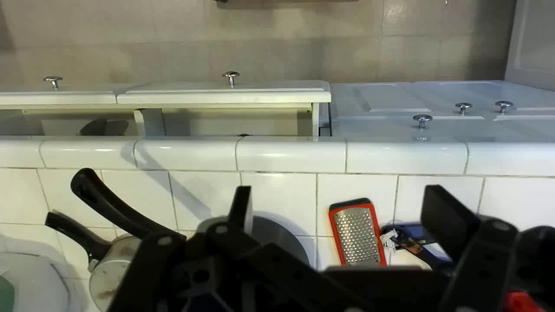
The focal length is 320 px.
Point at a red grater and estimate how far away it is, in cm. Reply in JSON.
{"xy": [355, 228], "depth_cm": 46.9}
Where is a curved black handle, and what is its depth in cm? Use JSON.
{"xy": [58, 221], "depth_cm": 51.9}
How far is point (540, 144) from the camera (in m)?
0.409
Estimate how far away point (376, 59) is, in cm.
132.6
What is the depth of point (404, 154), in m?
0.428
